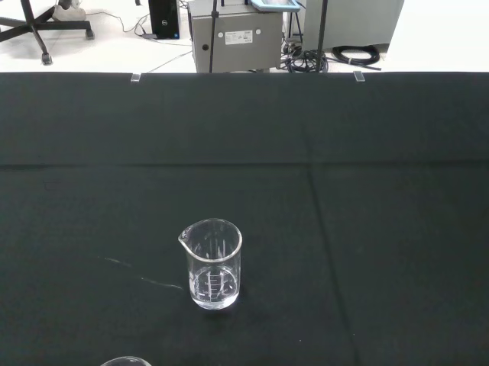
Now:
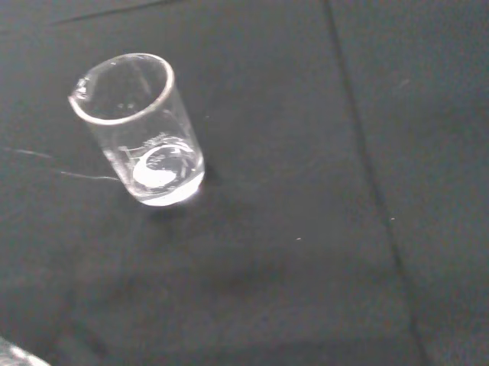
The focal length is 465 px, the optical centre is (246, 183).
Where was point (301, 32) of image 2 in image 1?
[297, 202]
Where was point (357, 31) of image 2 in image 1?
[332, 208]
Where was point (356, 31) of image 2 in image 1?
[332, 208]
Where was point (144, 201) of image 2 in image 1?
[201, 305]
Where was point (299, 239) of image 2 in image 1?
[300, 340]
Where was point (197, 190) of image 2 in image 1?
[234, 301]
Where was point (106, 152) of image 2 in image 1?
[191, 273]
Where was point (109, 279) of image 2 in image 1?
[181, 355]
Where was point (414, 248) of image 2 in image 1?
[365, 353]
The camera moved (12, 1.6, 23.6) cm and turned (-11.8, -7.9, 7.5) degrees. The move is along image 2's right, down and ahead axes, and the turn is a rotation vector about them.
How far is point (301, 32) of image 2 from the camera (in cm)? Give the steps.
Match in image 1: (297, 202)
Lens distortion: small
Without the rotation = (297, 202) rotated by (11.8, 7.9, -7.5) degrees = (360, 93)
Parallax in y = 93 - 32 = 61 px
Pixels from centre = 93 - 183 = -90 px
Depth = (focal length · move down - pixels from centre · move ahead) / parallax = (465 · 1.6 - (-90) · 23.6) / 61 = (744 - (-2124)) / 61 = 2868 / 61 = 47.0 cm
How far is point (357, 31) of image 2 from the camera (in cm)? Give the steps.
Match in image 1: (332, 208)
Lens distortion: small
Without the rotation = (332, 208) rotated by (11.8, 7.9, -7.5) degrees = (398, 94)
Parallax in y = 94 - 31 = 63 px
Pixels from centre = 94 - 183 = -89 px
Depth = (focal length · move down - pixels from centre · move ahead) / parallax = (465 · 1.6 - (-89) · 23.6) / 63 = (744 - (-2100.4)) / 63 = 2844.4 / 63 = 45.1 cm
